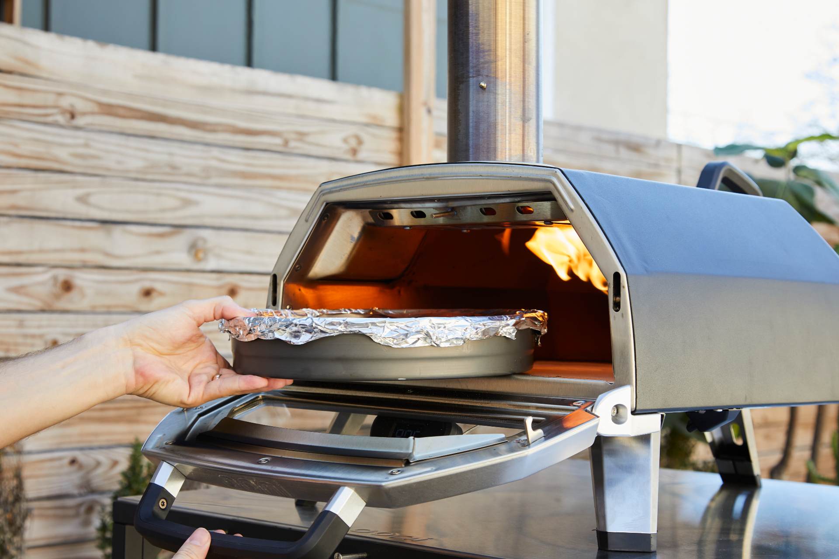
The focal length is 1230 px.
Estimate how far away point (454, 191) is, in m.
1.20
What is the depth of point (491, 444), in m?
1.07
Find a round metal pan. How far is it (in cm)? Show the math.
Position in the image: (383, 359)
Edge pixels: (235, 361), (532, 356)
Span in the image = sqrt((532 - 235)**2 + (361 - 356)**2) = 297 px
Actual span ~ 27.5 cm
Distance = focal length * actual span / span in the image = 1230 * 27.5 / 297 = 113.9 cm
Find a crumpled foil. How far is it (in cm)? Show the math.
Position in the image: (384, 326)
Edge pixels: (218, 326), (545, 323)
Span in the image = sqrt((545 - 218)**2 + (326 - 323)**2) = 327 px
Actual span ~ 30.2 cm
Distance = focal length * actual span / span in the image = 1230 * 30.2 / 327 = 113.6 cm
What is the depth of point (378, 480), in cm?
102.1
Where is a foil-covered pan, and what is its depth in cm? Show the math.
Position in the image: (385, 343)
Edge pixels: (234, 346), (536, 341)
Span in the image = sqrt((536 - 234)**2 + (346 - 341)**2) = 302 px
Actual span ~ 27.9 cm
Distance = focal length * actual span / span in the image = 1230 * 27.9 / 302 = 113.6 cm
